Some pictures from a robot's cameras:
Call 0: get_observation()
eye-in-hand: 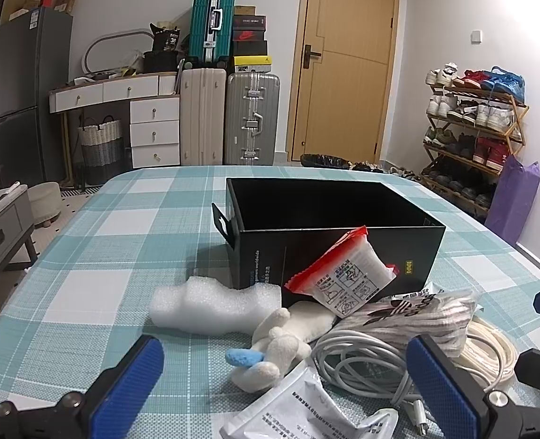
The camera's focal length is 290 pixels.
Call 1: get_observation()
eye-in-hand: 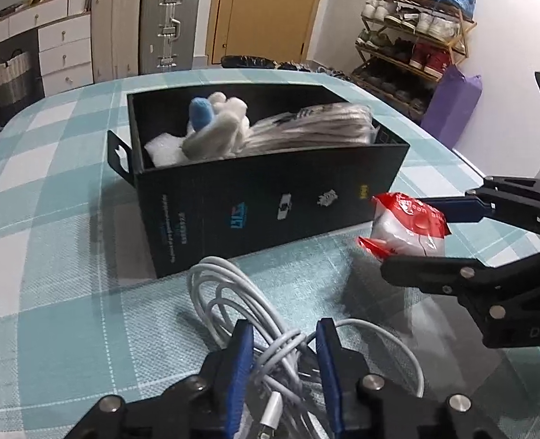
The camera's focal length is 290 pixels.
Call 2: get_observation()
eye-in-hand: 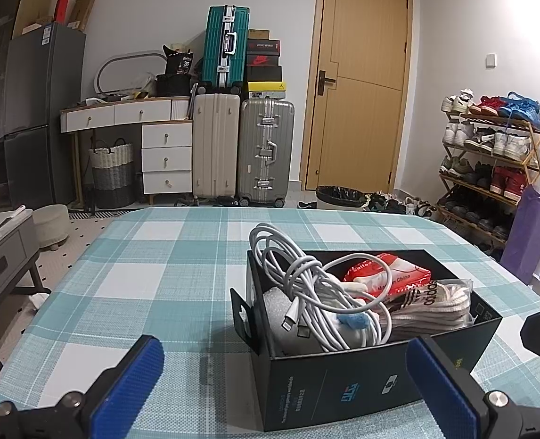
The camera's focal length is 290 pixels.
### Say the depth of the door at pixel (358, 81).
222.4 cm

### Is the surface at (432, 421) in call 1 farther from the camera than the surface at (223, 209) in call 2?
no

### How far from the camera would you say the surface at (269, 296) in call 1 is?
16.6 cm

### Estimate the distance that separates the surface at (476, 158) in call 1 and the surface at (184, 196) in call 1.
163.3 cm

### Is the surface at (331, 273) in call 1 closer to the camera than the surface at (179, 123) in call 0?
yes

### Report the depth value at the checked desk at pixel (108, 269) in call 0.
25.7 cm

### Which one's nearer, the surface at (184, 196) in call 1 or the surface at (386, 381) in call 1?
the surface at (386, 381) in call 1

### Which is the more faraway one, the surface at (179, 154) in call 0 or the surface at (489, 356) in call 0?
the surface at (179, 154) in call 0

